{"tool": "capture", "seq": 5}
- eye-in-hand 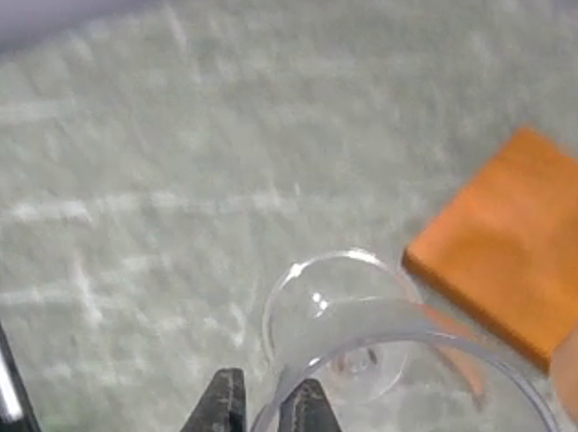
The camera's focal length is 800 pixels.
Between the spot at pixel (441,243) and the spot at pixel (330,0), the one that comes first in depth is the spot at pixel (441,243).
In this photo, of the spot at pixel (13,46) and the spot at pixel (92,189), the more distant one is the spot at pixel (13,46).
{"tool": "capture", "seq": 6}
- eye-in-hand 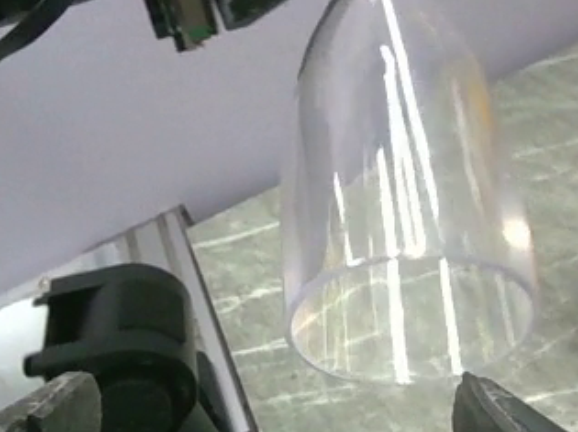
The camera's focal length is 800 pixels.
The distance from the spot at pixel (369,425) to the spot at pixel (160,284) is 0.151 m.
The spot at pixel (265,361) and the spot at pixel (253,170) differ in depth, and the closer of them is the spot at pixel (265,361).
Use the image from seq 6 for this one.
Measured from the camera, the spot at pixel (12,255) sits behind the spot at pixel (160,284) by 0.286 m.
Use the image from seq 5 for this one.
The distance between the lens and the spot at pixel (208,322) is 0.451 m.
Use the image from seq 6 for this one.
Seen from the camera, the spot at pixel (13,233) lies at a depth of 0.680 m.
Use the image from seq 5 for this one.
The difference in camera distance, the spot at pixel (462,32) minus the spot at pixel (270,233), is 0.083 m.
